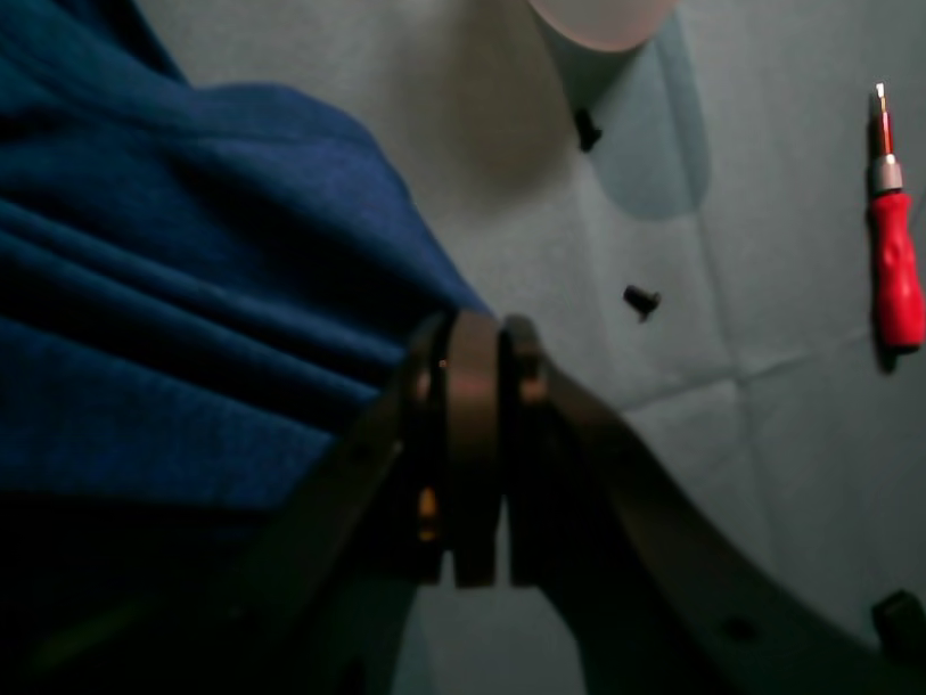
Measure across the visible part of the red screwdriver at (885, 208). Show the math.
True size ≈ 13.4 cm
Endpoints: (871, 111), (906, 350)
Size in pixels = √((906 − 871)² + (350 − 111)²) = 242 px
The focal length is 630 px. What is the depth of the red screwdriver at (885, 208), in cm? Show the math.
Depth = focal length × true size / size in pixels = 630 × 13.4 / 242 = 34.9 cm
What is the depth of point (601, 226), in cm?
26.4
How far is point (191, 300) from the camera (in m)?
0.174
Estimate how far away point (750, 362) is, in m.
0.292
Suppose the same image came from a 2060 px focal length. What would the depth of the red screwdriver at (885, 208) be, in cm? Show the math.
Depth = focal length × true size / size in pixels = 2060 × 13.4 / 242 = 114.1 cm
